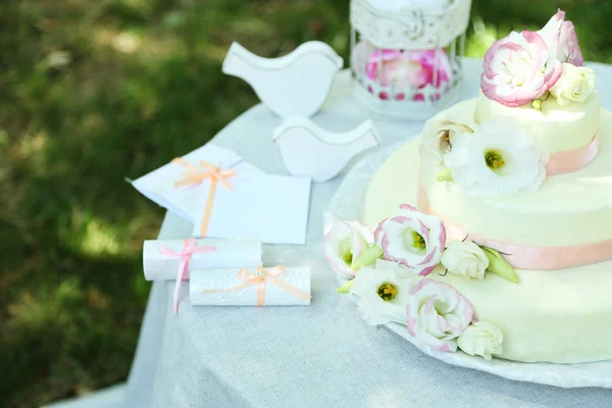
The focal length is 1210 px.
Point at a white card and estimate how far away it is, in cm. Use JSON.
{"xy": [175, 173], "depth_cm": 133.0}
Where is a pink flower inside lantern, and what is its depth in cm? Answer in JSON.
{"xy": [408, 71], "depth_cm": 140.9}
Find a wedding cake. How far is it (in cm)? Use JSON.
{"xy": [496, 215], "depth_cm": 106.3}
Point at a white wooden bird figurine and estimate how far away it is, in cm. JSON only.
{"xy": [288, 77], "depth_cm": 143.2}
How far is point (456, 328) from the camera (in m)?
1.06
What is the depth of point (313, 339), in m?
1.12
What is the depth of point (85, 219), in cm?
186.6
